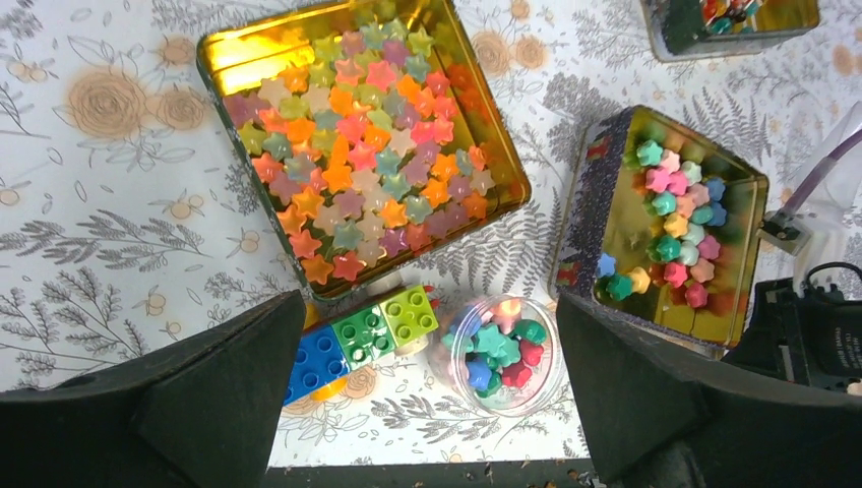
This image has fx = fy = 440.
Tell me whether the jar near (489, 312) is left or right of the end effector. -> right
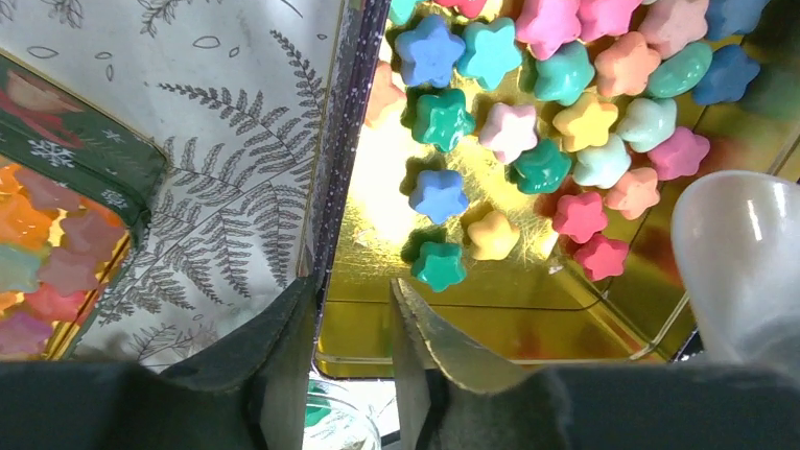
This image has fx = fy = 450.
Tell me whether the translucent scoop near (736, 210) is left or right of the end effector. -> right
